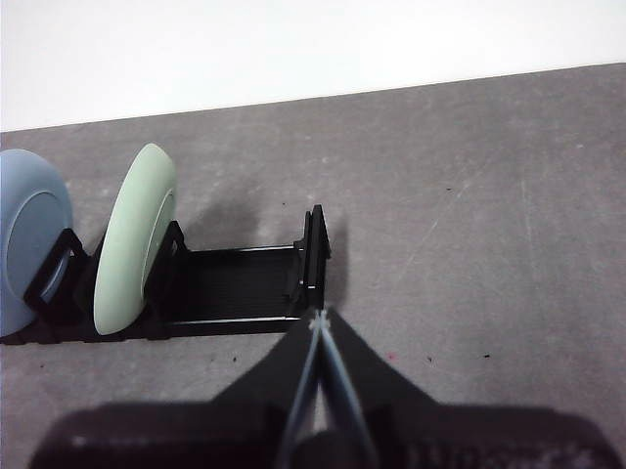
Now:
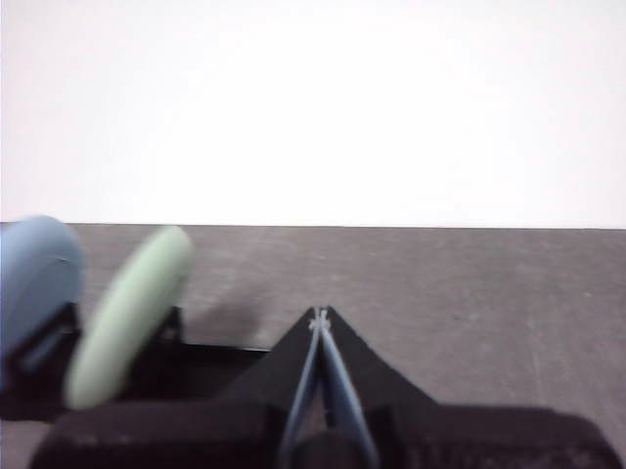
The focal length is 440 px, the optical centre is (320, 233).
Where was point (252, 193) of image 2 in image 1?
[222, 72]
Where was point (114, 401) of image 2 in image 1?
[137, 318]
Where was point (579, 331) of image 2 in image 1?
[569, 187]
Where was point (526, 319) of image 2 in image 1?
[518, 180]
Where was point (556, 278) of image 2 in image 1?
[548, 132]
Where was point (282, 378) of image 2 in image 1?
on the gripper
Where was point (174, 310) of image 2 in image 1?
[173, 224]
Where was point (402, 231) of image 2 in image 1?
[389, 94]
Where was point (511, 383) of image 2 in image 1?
[503, 249]
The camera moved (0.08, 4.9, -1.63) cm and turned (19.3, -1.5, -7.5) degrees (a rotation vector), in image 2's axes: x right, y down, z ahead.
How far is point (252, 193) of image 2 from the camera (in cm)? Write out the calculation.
Match in image 1: (222, 72)
Lens distortion: small
Corrected for the turn = (222, 72) rotated by (-19.3, 1.5, 7.5) degrees = (251, 217)
Disparity in y = 217 - 193 = 24 px
Pixels from centre = 217 - 233 = -16 px
Depth = (focal length × move down - pixels from centre × move ahead) / disparity = (440 × 4.9 - (-16) × (-1.63)) / 24 = (2156 - 26.08) / 24 = 2129.92 / 24 = 88.7 cm
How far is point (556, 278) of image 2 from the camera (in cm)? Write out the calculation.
Match in image 1: (548, 132)
Lens distortion: small
Corrected for the turn = (548, 132) rotated by (-19.3, 1.5, 7.5) degrees = (562, 313)
Disparity in y = 313 - 278 = 35 px
Pixels from centre = 313 - 233 = 80 px
Depth = (focal length × move down - pixels from centre × move ahead) / disparity = (440 × 4.9 - 80 × (-1.63)) / 35 = (2156 - (-130.4)) / 35 = 2286.4 / 35 = 65.3 cm
